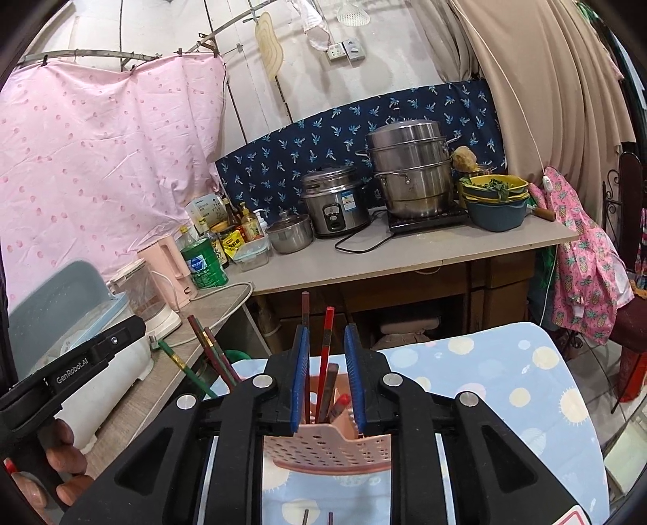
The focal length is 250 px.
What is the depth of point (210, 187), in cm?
120.6
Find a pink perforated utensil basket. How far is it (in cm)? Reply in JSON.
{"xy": [333, 449], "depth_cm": 21.4}
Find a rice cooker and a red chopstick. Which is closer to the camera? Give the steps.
Rice cooker: pixel (333, 194), depth ≈ 89.7 cm
Red chopstick: pixel (328, 320), depth ≈ 22.8 cm
Compare the depths: 22.8 < 89.7
Closer: red chopstick
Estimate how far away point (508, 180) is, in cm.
65.4
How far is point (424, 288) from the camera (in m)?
0.761
